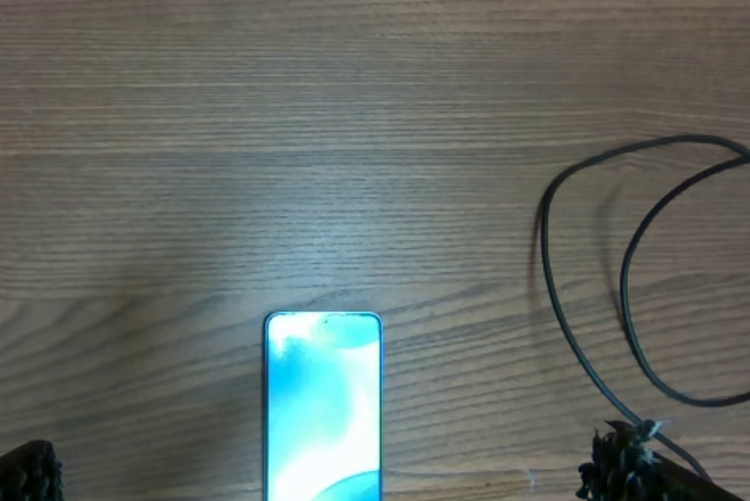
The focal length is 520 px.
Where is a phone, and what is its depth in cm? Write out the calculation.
Position in the image: (323, 344)
Edge pixels: (264, 438), (380, 438)
Span in pixels = 380 − 264 = 116 px
True span ≈ 7.4 cm
Depth = focal length × true span / span in pixels = 520 × 7.4 / 116 = 33.2 cm
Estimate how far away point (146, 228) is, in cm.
32.3
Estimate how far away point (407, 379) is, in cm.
34.6
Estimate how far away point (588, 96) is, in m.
0.38
